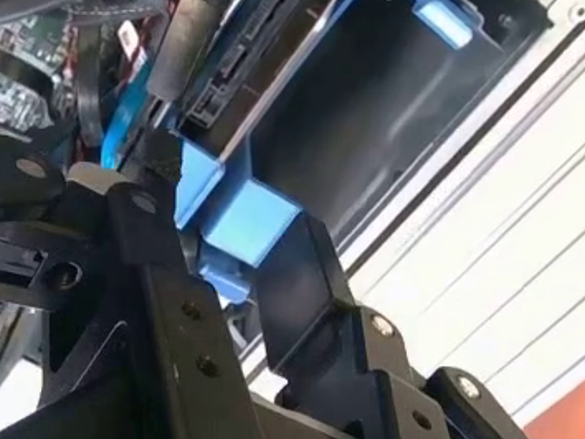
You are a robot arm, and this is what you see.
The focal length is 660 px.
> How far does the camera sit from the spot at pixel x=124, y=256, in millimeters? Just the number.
98
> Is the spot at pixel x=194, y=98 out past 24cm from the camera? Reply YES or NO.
NO.
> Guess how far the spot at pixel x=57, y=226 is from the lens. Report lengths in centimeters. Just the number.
10.7
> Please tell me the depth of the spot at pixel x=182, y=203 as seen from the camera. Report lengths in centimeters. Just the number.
20.1
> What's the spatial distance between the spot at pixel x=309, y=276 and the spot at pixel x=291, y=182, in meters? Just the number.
0.125
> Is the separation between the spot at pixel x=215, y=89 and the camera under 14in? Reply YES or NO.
YES.
